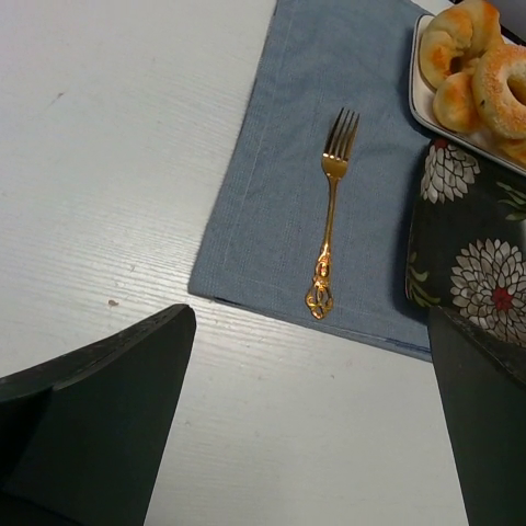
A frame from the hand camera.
**Question:** Which is in closer range of the fingertips, the black floral plate at (478,260) or the gold fork at (341,136)? Tell me briefly.
**Answer:** Looks like the gold fork.

**Question:** My fingers vs the sugared donut at (512,82): how far apart, left to right? No need to be exact. Tell me briefly.
**Answer:** Close to 0.20 meters to the right.

**Question:** Along the approach direction, how far is the sugared donut at (512,82) past the fingertips? No need to be exact. Tell me briefly.
**Answer:** Approx. 0.35 meters.

